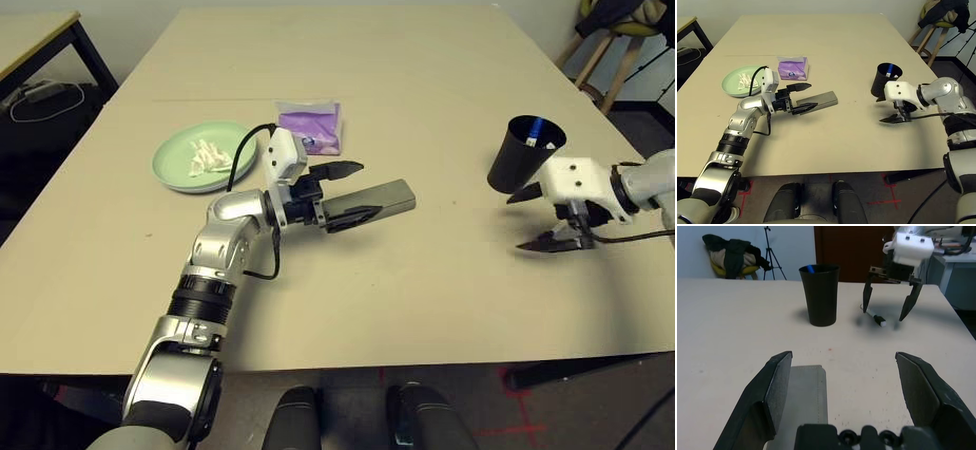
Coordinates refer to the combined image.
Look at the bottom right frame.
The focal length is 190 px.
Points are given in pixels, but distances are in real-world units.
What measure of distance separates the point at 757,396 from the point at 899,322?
1.213 feet

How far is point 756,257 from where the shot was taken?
1515mm

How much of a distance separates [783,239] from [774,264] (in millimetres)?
304

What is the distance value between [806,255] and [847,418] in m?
2.21

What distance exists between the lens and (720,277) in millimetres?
1622

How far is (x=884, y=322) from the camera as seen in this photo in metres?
0.38

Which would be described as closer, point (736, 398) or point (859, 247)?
point (736, 398)

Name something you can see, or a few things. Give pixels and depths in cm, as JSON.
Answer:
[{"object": "case", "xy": [803, 398], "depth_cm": 20.3}]

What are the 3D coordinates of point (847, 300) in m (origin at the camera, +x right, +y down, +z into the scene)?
(0.053, -0.110, 0.517)

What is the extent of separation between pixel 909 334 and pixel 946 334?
2.65 inches

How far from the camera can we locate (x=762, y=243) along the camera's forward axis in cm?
213.0

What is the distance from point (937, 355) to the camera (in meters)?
0.29

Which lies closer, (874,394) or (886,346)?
(874,394)

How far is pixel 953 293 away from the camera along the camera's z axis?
5.870 ft

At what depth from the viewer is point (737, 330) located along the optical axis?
40.2 cm

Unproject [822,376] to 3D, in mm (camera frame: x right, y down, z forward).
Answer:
(-8, 48, 235)

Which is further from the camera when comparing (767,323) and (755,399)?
(767,323)

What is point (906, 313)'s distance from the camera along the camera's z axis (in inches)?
13.13
